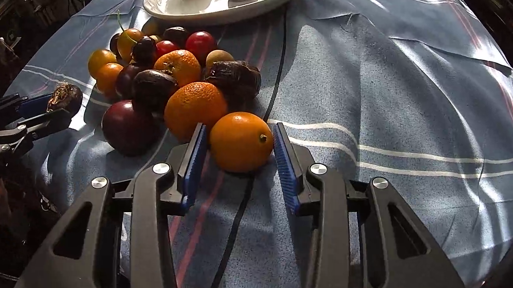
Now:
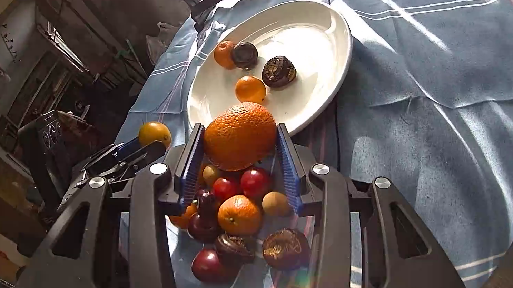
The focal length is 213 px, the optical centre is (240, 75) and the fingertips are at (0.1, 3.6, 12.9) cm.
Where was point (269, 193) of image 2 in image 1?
[214, 51]
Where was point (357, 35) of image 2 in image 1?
out of view
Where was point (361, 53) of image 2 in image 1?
out of view
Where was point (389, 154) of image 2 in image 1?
[331, 47]
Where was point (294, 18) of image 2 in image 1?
out of view
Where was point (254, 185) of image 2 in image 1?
[200, 44]
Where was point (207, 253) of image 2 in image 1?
[125, 102]
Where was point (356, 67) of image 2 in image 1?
out of view
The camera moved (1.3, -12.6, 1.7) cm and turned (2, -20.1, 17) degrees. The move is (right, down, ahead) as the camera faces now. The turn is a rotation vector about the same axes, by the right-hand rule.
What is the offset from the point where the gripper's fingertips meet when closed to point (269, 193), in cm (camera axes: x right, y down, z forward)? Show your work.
Same point in image 1: (214, 51)
Lens distortion: too large to triangulate
Estimated depth ≈ 17.3 cm
Right of the camera ≈ 2.7 cm
Down from the camera ≈ 10.8 cm
From the fingertips = (right, down, depth) - fingertips = (2.7, 10.8, 17.3) - (0.1, 3.6, 12.9) = (2.6, 7.2, 4.4) cm
Between the fingers? no
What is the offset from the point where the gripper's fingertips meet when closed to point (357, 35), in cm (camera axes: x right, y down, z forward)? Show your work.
Same point in image 1: out of view, so can't triangulate
Estimated depth ≈ 23.6 cm
Right of the camera ≈ 14.7 cm
Down from the camera ≈ -5.1 cm
From the fingertips = (right, down, depth) - fingertips = (14.7, -5.1, 23.6) - (0.1, 3.6, 12.9) = (14.6, -8.7, 10.7) cm
Between the fingers? no
